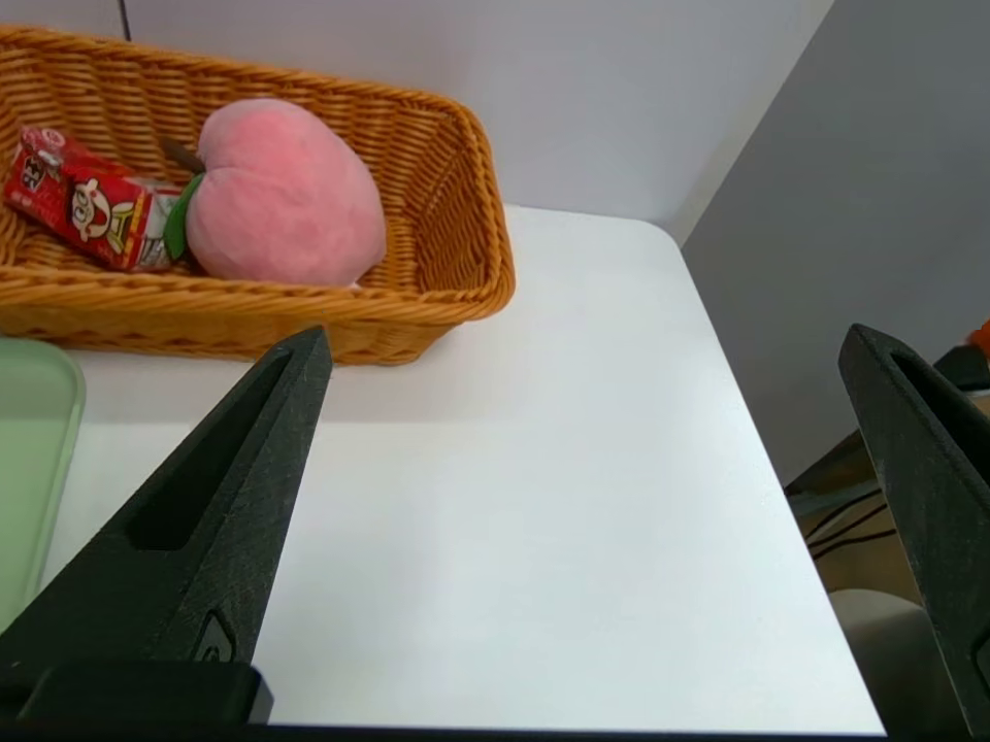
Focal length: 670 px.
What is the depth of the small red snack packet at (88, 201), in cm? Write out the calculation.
Physical size ≈ 9.2 cm
Edges: (12, 167), (162, 235)
Size in the image = √((162 - 12)² + (235 - 167)²) = 165 px
Depth = focal length × physical size / size in the image = 670 × 9.2 / 165 = 37.4 cm
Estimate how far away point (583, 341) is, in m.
0.462
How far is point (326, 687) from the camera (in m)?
0.289
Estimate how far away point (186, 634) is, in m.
0.066
